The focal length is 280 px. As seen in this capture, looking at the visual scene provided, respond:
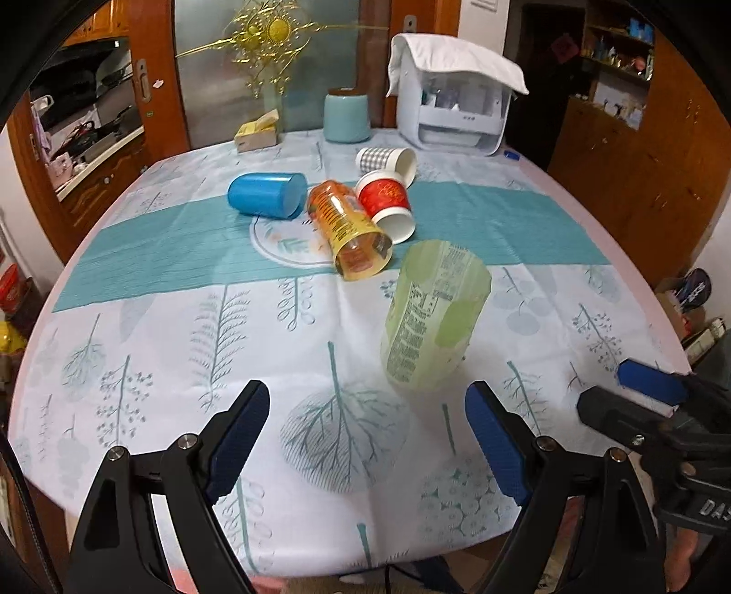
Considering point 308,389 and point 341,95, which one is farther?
point 341,95

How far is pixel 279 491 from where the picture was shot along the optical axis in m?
0.167

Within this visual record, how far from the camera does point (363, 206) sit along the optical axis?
0.325m

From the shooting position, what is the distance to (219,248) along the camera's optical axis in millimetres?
328

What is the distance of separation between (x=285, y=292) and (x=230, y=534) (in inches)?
9.23

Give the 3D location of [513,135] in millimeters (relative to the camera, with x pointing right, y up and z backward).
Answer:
(1310, 1522, -1852)

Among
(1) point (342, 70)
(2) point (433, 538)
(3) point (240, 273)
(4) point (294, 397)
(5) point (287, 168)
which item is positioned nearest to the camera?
(2) point (433, 538)

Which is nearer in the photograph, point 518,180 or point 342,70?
point 518,180

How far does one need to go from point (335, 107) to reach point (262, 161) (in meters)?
0.207

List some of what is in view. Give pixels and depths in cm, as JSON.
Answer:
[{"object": "green cup", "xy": [434, 315], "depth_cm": 15.5}, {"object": "orange cup", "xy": [349, 228], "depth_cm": 26.2}, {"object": "table", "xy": [136, 357], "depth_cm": 22.2}]

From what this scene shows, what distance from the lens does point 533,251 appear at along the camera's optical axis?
1.166 ft

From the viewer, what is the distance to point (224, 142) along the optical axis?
0.667 m

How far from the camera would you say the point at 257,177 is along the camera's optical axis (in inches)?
13.18

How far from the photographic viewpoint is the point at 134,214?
0.404 m

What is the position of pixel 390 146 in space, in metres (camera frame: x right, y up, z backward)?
(0.064, 0.383, -0.580)

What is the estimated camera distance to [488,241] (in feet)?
1.176

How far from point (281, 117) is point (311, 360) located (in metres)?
0.754

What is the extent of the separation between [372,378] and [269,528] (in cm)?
14.9
